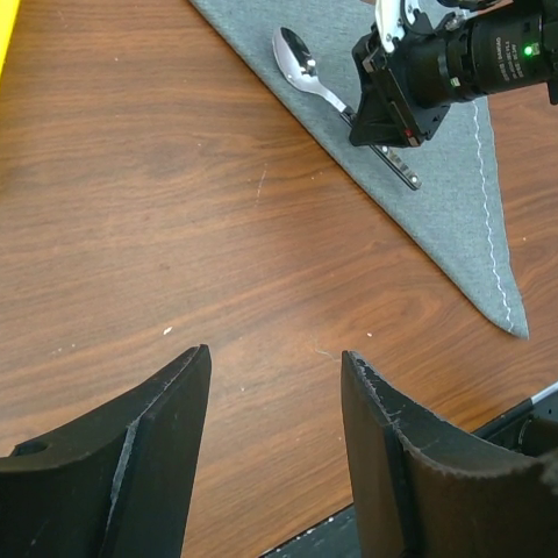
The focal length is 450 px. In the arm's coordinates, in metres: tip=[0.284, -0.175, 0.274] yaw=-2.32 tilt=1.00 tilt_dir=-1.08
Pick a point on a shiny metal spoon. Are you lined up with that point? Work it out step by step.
Shiny metal spoon: pixel (295, 61)
Going straight down, the gripper lands at: (146, 335)
Offset right in the image: about 0.122 m
Offset up in the image: about 0.255 m
Image right, in the arm's axes = (cos(yaw), sin(yaw)) = (cos(-2.32), sin(-2.32)) = (-0.681, -0.732)
Image up, in the arm's axes = (-sin(yaw), cos(yaw)) = (0.732, -0.681)
Move = offset right * image right + offset up * image up = 0.122 * (-0.681, -0.732) + 0.255 * (0.732, -0.681) = (0.104, -0.263) m
Target = tip + move = (0.284, -0.175) + (0.104, -0.263) = (0.388, -0.438) m
Distance to move = sqrt(0.104^2 + (-0.263)^2) = 0.283 m
Lined up (within 0.02 m)? 0.283 >= 0.02, so no
